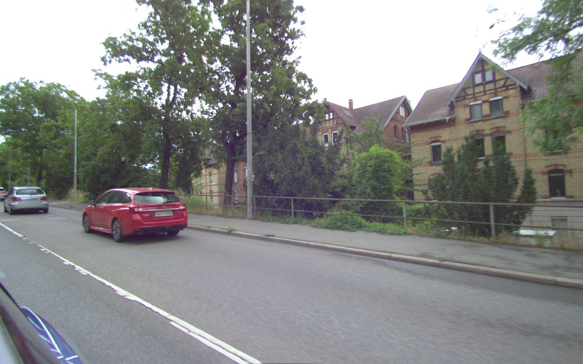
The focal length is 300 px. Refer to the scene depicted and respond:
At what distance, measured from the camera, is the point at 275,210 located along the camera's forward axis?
13.0m

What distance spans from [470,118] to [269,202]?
2139 centimetres

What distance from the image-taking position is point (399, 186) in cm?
1296

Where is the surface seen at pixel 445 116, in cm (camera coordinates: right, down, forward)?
(1389, -549, 2646)

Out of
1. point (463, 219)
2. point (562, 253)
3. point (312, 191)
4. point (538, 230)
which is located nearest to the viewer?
point (562, 253)

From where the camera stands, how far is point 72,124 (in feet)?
116

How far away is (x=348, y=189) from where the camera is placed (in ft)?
41.3

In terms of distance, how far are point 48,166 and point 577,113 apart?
4924 centimetres

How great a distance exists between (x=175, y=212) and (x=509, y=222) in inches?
342

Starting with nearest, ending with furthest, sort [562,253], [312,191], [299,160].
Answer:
[562,253] → [312,191] → [299,160]

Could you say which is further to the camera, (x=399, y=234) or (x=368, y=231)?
(x=368, y=231)

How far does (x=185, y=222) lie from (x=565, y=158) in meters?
26.0

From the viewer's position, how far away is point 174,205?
783 cm

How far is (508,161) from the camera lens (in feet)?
24.6

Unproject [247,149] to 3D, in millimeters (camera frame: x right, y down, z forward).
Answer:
(-1631, -1240, 12328)

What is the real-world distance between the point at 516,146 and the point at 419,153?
24.1 ft

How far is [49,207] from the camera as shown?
17.5 meters

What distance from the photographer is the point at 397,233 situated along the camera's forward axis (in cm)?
808

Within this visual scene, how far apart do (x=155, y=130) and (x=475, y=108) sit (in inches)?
978

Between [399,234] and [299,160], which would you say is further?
[299,160]

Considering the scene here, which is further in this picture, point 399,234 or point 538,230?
point 399,234

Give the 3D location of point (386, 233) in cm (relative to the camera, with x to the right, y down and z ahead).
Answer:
(268, 137, 815)

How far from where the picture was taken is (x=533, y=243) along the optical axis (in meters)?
6.48
